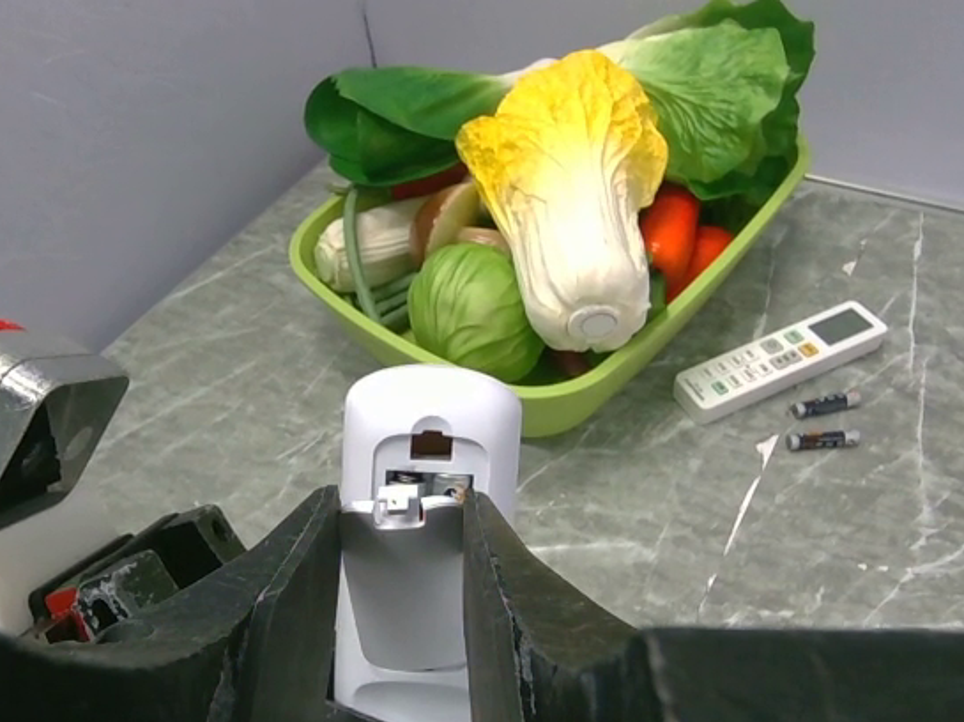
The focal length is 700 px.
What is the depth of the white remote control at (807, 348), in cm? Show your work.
True size ≈ 15.4 cm
Endpoints: (680, 403), (878, 318)
Size in the image = √((878 - 680)² + (403 - 318)²) = 215 px
Depth = focal length × true size / size in the image = 700 × 15.4 / 215 = 50.1 cm
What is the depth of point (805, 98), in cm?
59.3
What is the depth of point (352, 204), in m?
0.519
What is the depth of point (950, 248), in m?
0.538
